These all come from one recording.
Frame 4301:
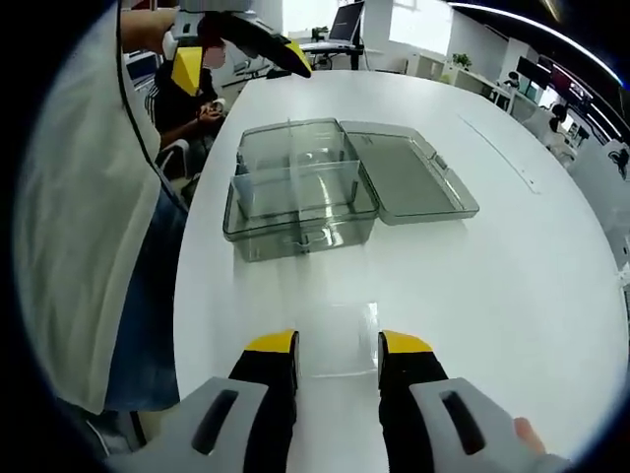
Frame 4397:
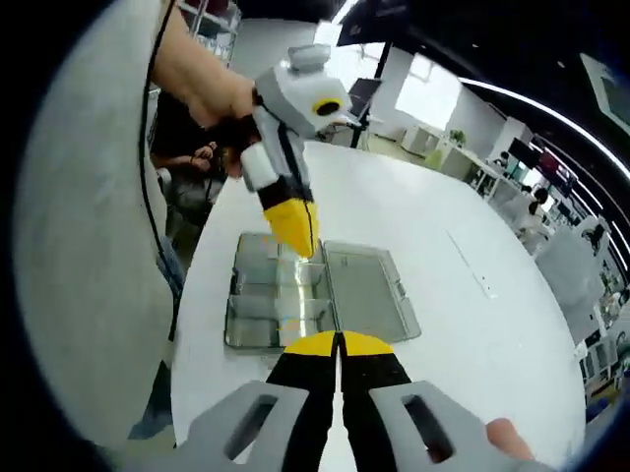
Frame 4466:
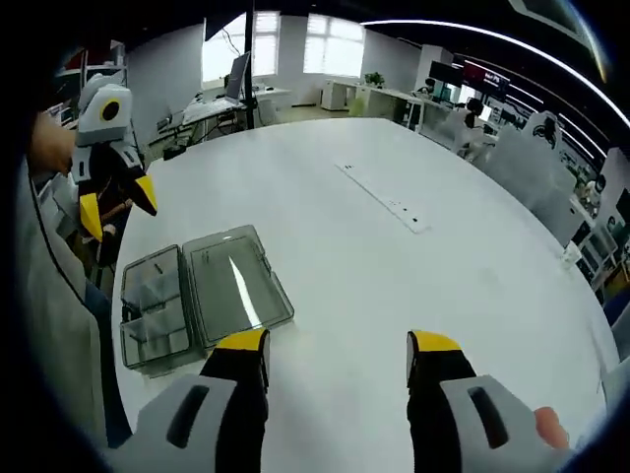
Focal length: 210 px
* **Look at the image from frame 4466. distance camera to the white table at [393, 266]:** 0.31 m
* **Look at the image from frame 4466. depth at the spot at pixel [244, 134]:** 0.69 m
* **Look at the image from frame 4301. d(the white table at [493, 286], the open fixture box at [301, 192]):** 0.21 m
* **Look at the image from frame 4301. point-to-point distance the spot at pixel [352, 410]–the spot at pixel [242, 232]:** 0.15 m
